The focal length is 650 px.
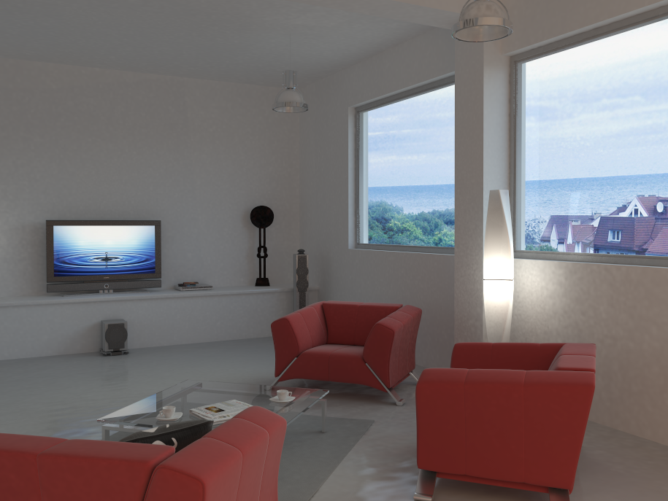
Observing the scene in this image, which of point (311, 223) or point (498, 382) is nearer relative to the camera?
point (498, 382)

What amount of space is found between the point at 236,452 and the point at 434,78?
5125 mm

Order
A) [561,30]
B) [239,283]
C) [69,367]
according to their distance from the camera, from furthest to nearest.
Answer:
1. [239,283]
2. [69,367]
3. [561,30]

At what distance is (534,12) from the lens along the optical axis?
5.34 m

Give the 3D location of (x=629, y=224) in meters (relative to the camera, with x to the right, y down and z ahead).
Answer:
(2.17, -0.19, 4.73)

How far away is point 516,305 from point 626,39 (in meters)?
2.28

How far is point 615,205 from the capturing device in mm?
4842

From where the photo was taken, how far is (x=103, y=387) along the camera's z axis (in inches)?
237

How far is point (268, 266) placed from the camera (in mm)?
9355

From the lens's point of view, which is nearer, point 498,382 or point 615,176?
point 498,382

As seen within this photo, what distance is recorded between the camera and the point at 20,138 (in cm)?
782

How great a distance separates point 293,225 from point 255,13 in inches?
154

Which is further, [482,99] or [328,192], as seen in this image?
[328,192]

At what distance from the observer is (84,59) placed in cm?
776

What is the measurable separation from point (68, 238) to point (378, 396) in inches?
176

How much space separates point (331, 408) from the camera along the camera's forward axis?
17.4ft

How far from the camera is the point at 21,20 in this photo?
631 cm

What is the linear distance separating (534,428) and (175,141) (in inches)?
261

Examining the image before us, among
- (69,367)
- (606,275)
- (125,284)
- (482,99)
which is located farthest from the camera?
(125,284)

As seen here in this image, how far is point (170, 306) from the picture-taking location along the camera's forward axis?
8.12 meters

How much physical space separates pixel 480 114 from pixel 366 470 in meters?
3.25

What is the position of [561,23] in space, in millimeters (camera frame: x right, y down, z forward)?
(1804, -1798, 5089)

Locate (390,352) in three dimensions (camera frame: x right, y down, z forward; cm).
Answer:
(47, 85, 537)
